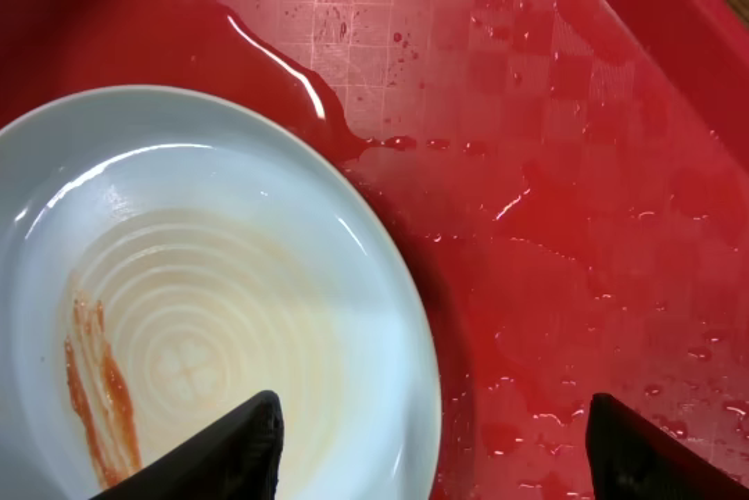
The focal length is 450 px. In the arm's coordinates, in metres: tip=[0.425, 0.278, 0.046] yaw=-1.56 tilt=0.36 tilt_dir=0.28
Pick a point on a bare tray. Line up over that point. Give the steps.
Bare tray: at (647, 238)
Where the gripper would land: (450, 342)
Gap right in the image ≈ 0.059 m
Gap up in the image ≈ 0.035 m
Image right, in the arm's axes = (cos(yaw), sin(yaw)) = (cos(-1.56), sin(-1.56)) = (0.011, -1.000)
Image up, in the arm's axes = (-sin(yaw), cos(yaw)) = (1.000, 0.011)
Move = gap right · image right + gap up · image up = 0.059 · (0.011, -1.000) + 0.035 · (1.000, 0.011) = (0.036, -0.059) m
Target = tip + move = (0.425, 0.278) + (0.036, -0.059) = (0.461, 0.219) m
Distance to move = √(0.036² + (-0.059)²) = 0.069 m
Lined up before moving (within 0.02 m)? 0.069 ≥ 0.02, so no
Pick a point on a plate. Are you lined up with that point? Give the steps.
Plate: at (244, 278)
Where the gripper would land: (450, 342)
Gap right in the image ≈ -0.071 m
Gap up in the image ≈ 0.020 m
Image right, in the arm's axes = (cos(yaw), sin(yaw)) = (cos(-1.56), sin(-1.56)) = (0.011, -1.000)
Image up, in the arm's axes = (-sin(yaw), cos(yaw)) = (1.000, 0.011)
Move = gap right · image right + gap up · image up = -0.071 · (0.011, -1.000) + 0.020 · (1.000, 0.011) = (0.019, 0.071) m
Target = tip + move = (0.425, 0.278) + (0.019, 0.071) = (0.444, 0.349) m
Distance to move = √(0.019² + 0.071²) = 0.073 m
Lined up (within 0.02 m)? 0.073 ≥ 0.02, so no
